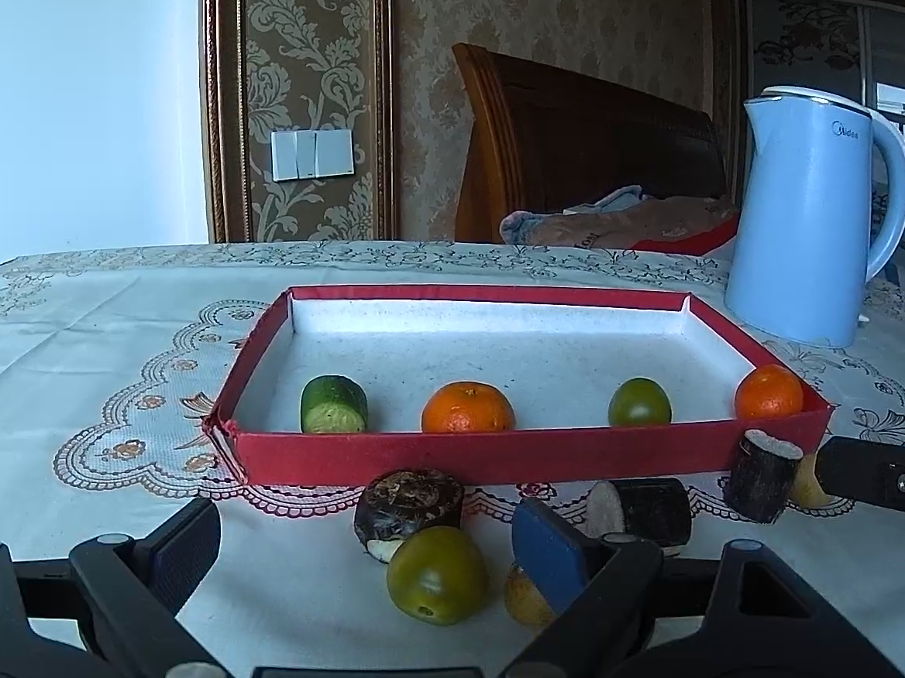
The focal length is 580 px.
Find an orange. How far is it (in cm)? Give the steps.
Position in the image: (466, 406)
Endpoints: (424, 407), (510, 407)
Size in pixels = 510 - 424 = 86 px
Actual size: about 4.0 cm
Distance = focal length * actual size / size in pixels = 580 * 4.0 / 86 = 27.0 cm
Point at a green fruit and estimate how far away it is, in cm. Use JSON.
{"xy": [435, 574], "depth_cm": 17.7}
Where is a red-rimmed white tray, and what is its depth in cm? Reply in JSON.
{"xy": [556, 350], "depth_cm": 39.0}
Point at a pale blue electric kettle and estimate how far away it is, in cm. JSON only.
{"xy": [801, 263], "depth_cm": 40.7}
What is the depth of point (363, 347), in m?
0.400
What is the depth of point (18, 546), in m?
0.209
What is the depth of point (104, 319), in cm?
46.9
